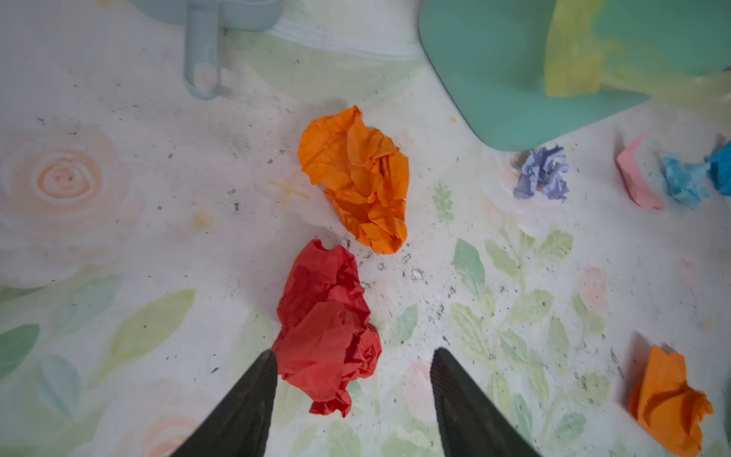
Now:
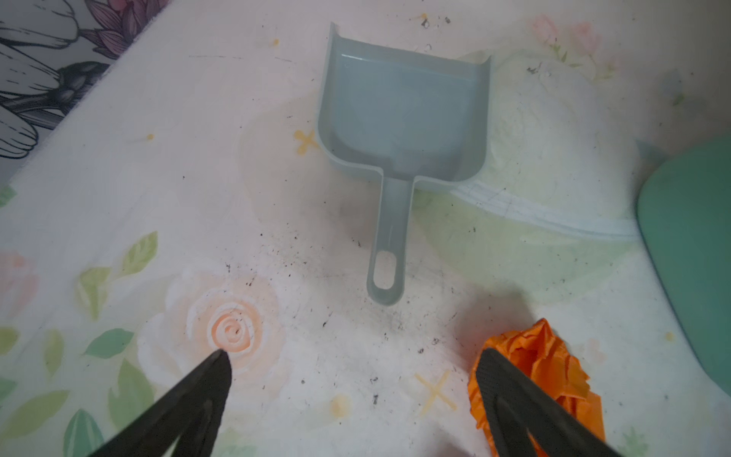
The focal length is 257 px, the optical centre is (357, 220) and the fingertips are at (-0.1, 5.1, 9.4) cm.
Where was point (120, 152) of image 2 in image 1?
out of view
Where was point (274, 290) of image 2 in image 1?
[105, 134]
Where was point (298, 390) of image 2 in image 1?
[156, 216]
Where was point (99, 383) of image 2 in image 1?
out of view
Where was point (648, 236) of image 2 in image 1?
[427, 51]
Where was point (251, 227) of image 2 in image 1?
[61, 80]
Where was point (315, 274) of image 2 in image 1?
[150, 115]
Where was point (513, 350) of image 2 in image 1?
[334, 134]
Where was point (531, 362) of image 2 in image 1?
[347, 133]
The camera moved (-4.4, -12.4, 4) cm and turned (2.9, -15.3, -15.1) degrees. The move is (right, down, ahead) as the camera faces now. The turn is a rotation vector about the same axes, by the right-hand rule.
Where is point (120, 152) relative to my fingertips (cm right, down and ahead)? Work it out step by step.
Match in image 1: out of view, so can't triangulate
Estimated depth ≈ 18.3 cm
Right of the camera ≈ -16.9 cm
Down from the camera ≈ -4.5 cm
Offset = (right, down, depth) - fingertips = (-16.9, -4.5, 18.3) - (-0.1, 5.1, 9.4) = (-16.8, -9.6, 8.9) cm
If I closed now, would that point be between the fingertips? no
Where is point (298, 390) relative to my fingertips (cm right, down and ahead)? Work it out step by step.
Match in image 1: (156, 216)
Lens distortion: small
With the camera's turn undone = (156, 216) rotated by (-2.9, 15.3, 15.1) degrees = (254, 192)
Disparity in y = 192 - 390 = -198 px
Pixels from centre = 192 - 220 = -28 px
Depth = (focal length * move down - pixels from centre * move ahead) / disparity = (257 * (-12.4) - (-28) * 4) / (-198) = (-3186.8 - (-112)) / (-198) = -3074.8 / (-198) = 15.5 cm
Right of the camera ≈ -3.5 cm
Down from the camera ≈ 9.6 cm
Offset = (right, down, depth) - fingertips = (-3.5, 9.6, 15.5) - (-0.1, 5.1, 9.4) = (-3.4, 4.5, 6.1) cm
If I closed now, would that point be between the fingertips? no
